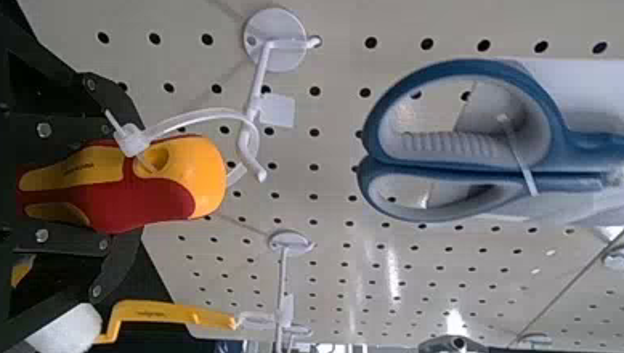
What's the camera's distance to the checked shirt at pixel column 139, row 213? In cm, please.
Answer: Not in view
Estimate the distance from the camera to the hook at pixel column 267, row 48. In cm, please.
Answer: 17.1 centimeters
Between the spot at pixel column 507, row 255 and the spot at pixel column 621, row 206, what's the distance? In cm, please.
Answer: 17.6 centimeters
